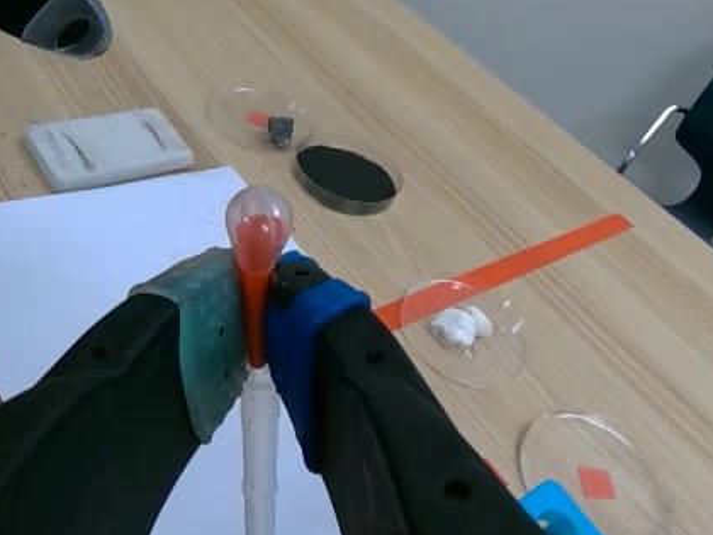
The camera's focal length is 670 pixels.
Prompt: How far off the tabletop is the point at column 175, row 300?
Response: Roughly 233 mm

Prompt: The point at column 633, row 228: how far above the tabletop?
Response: Roughly 0 mm

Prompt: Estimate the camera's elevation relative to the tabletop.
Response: Roughly 311 mm

